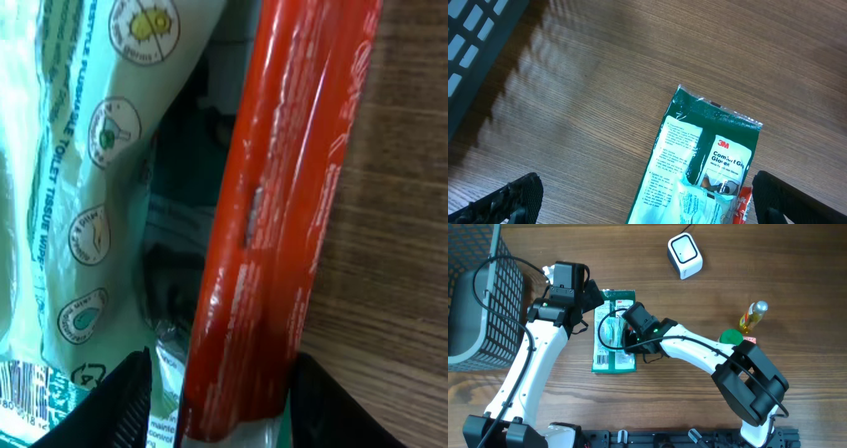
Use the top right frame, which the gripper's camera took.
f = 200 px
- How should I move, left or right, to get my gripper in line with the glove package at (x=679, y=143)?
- right
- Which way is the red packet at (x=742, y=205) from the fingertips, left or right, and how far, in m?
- Should be 0.118 m right.
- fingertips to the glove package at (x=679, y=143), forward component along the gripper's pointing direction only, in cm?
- That'd be 14.9 cm.
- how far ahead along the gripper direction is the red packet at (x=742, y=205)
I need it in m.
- Looks like 0.103 m.
